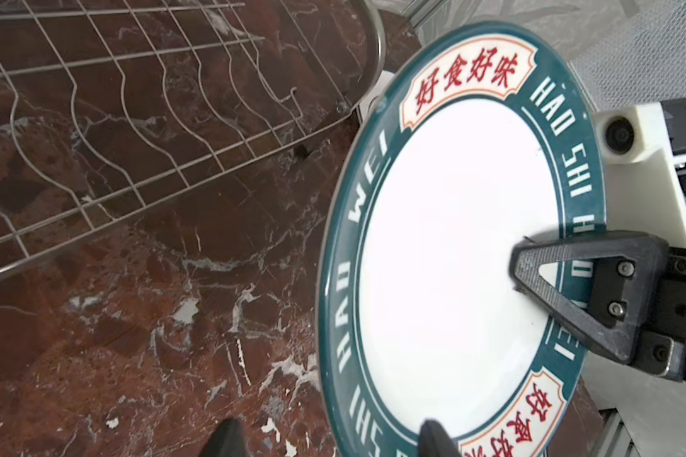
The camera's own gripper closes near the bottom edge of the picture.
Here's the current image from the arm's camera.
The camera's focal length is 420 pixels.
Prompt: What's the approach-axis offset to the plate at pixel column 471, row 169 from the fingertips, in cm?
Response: 11.9

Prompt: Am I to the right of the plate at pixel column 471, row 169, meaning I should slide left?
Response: no

